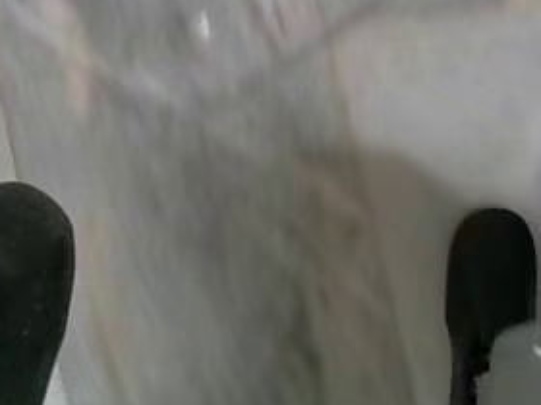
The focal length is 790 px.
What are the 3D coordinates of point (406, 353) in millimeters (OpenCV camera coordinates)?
(118, 130, 687)

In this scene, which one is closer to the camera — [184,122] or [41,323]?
[41,323]

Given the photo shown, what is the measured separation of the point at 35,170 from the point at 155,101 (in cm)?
13.4

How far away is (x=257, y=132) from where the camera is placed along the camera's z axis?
2.305ft

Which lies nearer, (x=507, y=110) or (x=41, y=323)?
(x=41, y=323)

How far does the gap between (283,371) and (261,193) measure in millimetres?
159

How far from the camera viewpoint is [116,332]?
73.5 centimetres

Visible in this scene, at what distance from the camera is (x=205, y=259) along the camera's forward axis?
71.6cm

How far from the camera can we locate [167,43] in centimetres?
71.5

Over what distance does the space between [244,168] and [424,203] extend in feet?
0.526

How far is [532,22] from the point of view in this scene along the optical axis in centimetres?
65.4

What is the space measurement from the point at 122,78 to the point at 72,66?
51 millimetres

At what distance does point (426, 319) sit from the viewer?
0.682 m

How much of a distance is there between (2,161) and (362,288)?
0.358 metres

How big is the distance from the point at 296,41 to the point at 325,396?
1.031 feet

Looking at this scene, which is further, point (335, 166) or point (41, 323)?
point (335, 166)

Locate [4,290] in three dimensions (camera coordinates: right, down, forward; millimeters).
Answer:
(-26, 9, 78)

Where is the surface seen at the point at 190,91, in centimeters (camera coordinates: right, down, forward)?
(-7.2, -10.1, 71.3)

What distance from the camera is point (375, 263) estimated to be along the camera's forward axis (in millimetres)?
688

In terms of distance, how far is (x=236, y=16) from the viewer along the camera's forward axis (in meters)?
0.702

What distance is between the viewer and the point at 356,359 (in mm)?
695
